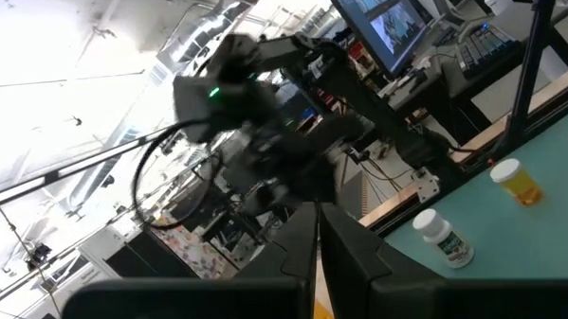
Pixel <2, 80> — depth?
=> Depth: 239.7 cm.
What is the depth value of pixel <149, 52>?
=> 358.4 cm or so.
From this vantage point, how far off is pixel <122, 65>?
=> It's about 339.1 cm away.
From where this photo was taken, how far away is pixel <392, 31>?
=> The camera is 107.6 cm from pixel <392, 31>.
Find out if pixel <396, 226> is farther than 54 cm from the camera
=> Yes
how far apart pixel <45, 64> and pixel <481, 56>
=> I get 314.1 cm.
